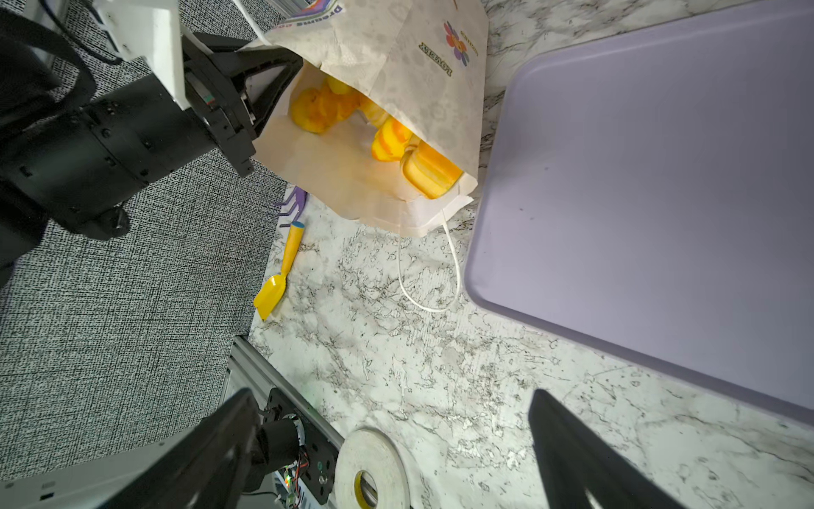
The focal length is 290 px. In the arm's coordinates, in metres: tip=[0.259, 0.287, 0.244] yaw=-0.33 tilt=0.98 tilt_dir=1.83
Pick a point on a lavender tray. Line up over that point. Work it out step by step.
Lavender tray: at (660, 176)
Spot straight below the gripper: (551, 361)
Gap right in the picture ≈ 0.106 m
Gap up in the picture ≈ 0.139 m
Picture right, in the arm's axes = (cos(yaw), sin(yaw)) = (cos(-0.33), sin(-0.33)) = (0.946, -0.324)
Picture up, in the arm's axes = (-sin(yaw), cos(yaw)) = (0.324, 0.946)
Move = gap right × picture right + gap up × picture up = 0.106 × (0.946, -0.324) + 0.139 × (0.324, 0.946) = (0.145, 0.097) m
Goal = tip + move = (0.259, 0.287) + (0.145, 0.097) = (0.404, 0.384) m
Distance to move = √(0.145² + 0.097²) = 0.174 m
Already lined up (within 0.02 m)? 0.174 ≥ 0.02, so no
